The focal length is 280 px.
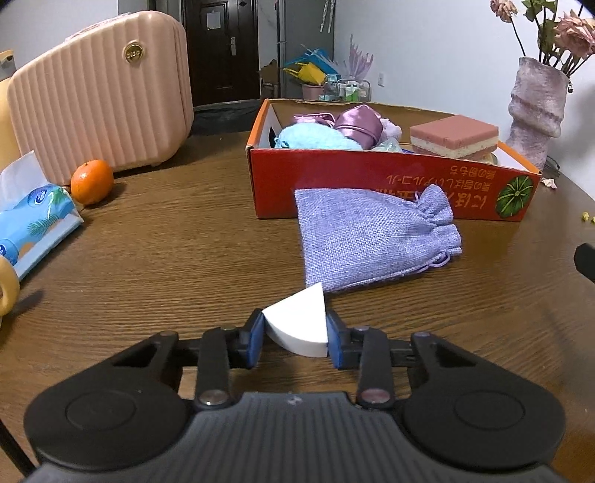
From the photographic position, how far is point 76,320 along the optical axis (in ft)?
0.543

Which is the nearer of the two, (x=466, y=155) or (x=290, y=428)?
(x=290, y=428)

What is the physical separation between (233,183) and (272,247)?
12.6 centimetres

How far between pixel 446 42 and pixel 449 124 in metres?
1.029

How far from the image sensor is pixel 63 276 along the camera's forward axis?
0.199 meters

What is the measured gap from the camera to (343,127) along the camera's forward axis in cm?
28.0

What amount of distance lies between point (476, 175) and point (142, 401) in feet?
0.961

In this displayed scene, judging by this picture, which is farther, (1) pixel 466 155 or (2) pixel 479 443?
(1) pixel 466 155

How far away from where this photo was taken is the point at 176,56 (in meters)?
0.291

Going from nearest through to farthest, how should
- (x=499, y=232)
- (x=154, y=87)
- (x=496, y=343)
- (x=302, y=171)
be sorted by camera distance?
(x=496, y=343) < (x=302, y=171) < (x=499, y=232) < (x=154, y=87)

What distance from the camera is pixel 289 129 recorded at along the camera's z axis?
256 millimetres

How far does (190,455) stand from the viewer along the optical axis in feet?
0.127

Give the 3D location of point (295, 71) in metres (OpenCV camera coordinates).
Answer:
(-0.006, -1.682, 2.256)

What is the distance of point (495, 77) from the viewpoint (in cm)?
63.2

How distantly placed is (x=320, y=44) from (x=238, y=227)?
113.47 inches

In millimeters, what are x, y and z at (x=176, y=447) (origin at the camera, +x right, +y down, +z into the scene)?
(-23, 39, 40)

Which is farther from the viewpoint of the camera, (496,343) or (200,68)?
(200,68)

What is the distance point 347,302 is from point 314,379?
0.198ft

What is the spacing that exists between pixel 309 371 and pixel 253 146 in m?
0.173

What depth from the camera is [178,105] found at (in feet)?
1.070

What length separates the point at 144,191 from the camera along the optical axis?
312 millimetres

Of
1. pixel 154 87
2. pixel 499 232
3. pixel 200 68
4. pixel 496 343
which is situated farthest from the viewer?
pixel 200 68

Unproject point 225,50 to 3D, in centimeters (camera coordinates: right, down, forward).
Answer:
(-109.9, -311.3, 347.1)
